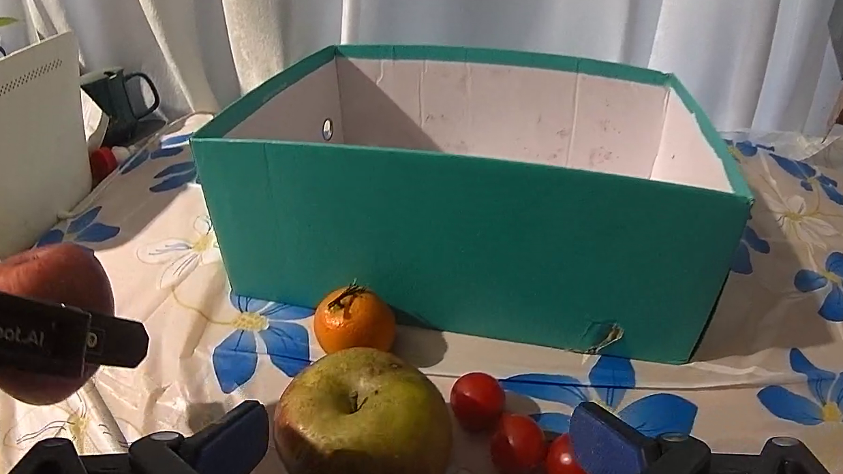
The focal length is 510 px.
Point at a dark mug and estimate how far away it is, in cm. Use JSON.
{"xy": [128, 97], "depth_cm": 53.6}
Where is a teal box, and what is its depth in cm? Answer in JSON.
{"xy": [465, 243], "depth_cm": 24.1}
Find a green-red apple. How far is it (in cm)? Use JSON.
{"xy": [363, 434], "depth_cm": 16.9}
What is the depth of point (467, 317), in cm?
27.3
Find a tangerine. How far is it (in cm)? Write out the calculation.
Location: (354, 319)
Edge pixels: (313, 320), (395, 317)
Size in the image = √((395 - 313)² + (320 - 317)²) = 82 px
Real size ≈ 4.1 cm
Depth = focal length · real size / size in the image = 510 · 4.1 / 82 = 25.5 cm
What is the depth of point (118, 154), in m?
0.49
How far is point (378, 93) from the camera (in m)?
0.41
